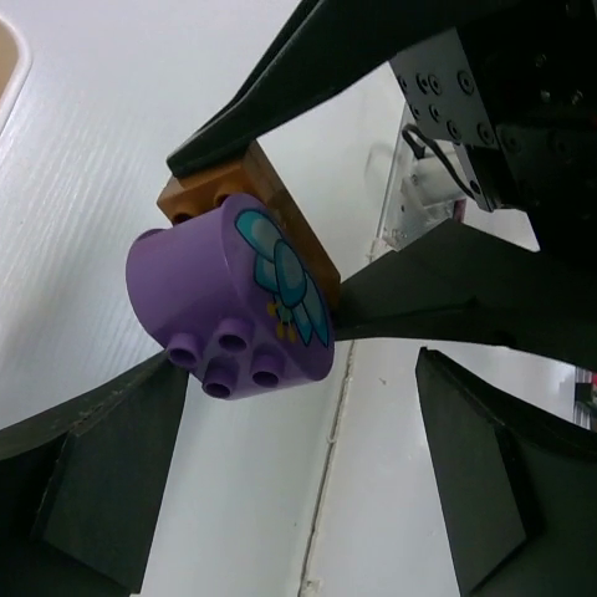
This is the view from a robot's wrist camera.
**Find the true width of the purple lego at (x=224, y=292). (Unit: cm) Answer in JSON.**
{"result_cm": 4.9}

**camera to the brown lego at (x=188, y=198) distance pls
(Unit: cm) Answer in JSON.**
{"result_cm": 14.3}

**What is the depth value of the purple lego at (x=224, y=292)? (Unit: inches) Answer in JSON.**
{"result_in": 4.6}

